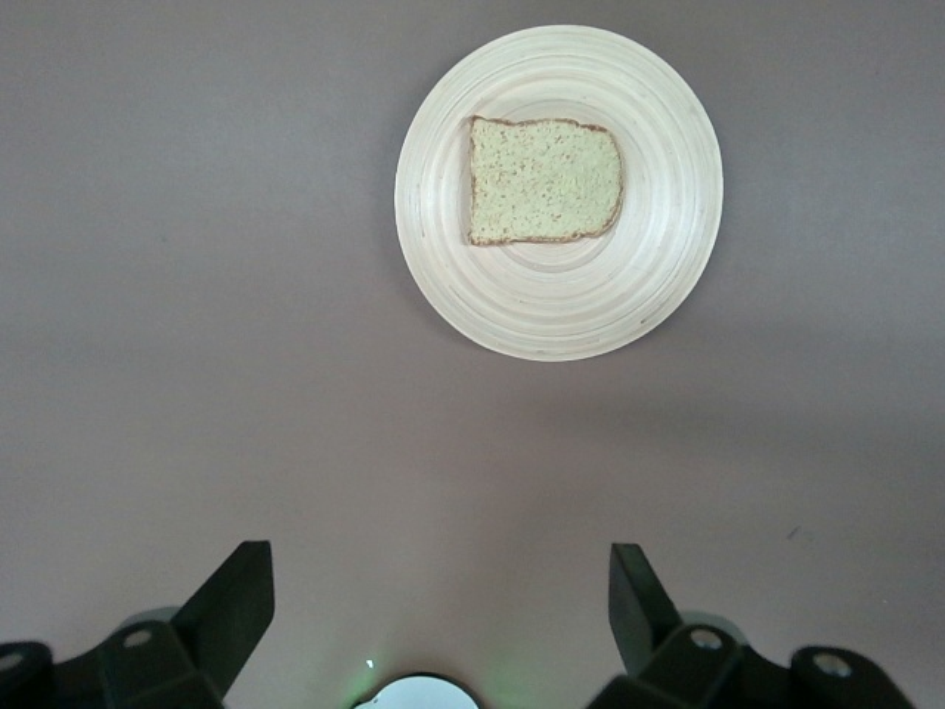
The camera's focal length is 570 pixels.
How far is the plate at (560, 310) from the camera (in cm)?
52.5
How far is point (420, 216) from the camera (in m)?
0.550
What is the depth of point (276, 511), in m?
0.658
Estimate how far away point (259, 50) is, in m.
0.549
